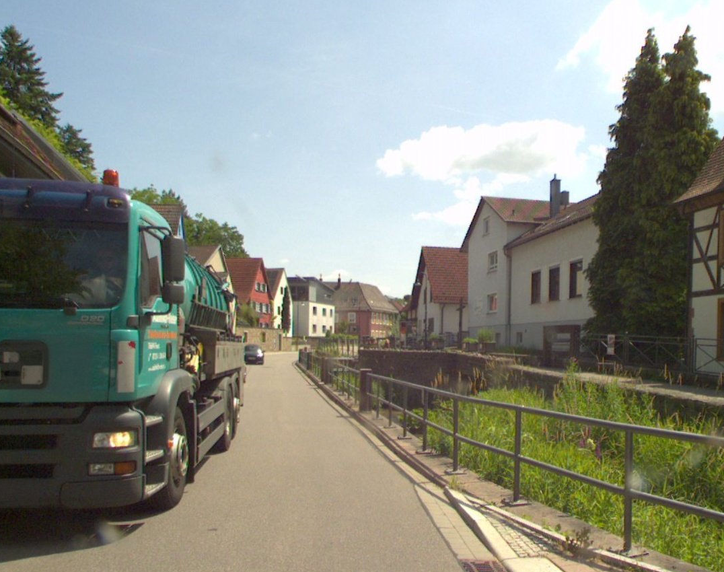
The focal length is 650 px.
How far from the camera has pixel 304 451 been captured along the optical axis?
10447mm

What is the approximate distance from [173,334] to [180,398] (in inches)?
26.0

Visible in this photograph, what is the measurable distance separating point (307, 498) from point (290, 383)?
23.3m

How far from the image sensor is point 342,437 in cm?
1215

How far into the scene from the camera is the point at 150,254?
634cm

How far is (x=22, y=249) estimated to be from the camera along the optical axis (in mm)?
7563

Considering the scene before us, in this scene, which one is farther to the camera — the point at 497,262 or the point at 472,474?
the point at 497,262

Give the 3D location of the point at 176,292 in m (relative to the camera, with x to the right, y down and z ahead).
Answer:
(-1.66, 0.08, 6.13)

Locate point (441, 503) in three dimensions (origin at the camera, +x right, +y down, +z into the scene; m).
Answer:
(0.85, 2.26, 6.61)

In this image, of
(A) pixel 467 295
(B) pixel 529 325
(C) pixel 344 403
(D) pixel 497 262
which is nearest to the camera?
(C) pixel 344 403

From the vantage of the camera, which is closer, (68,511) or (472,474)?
(68,511)

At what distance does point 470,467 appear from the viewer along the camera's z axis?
846 cm

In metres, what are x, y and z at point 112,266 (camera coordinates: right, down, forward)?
(-2.36, -0.16, 6.50)

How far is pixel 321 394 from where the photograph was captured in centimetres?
2437

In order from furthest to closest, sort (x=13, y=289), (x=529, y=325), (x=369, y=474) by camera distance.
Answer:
(x=529, y=325)
(x=369, y=474)
(x=13, y=289)

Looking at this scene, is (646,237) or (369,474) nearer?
(369,474)

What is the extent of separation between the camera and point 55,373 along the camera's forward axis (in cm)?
574

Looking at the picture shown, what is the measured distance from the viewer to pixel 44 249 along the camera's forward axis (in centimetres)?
758

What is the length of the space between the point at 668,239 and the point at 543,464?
19625 mm

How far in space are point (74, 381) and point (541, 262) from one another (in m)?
32.0

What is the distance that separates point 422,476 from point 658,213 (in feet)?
62.1

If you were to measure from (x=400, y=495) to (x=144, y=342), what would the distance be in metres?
3.10

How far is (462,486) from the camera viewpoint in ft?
23.4
